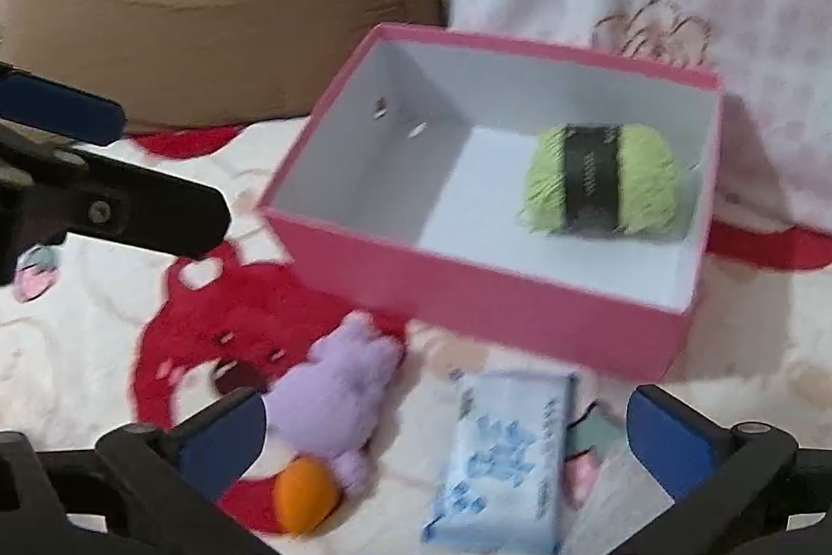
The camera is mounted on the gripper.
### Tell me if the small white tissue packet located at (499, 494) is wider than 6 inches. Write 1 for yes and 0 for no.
0

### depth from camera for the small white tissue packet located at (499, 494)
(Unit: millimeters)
360 millimeters.

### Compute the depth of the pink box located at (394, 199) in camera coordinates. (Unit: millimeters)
504 millimeters.

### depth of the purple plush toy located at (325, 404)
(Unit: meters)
0.397 meters.

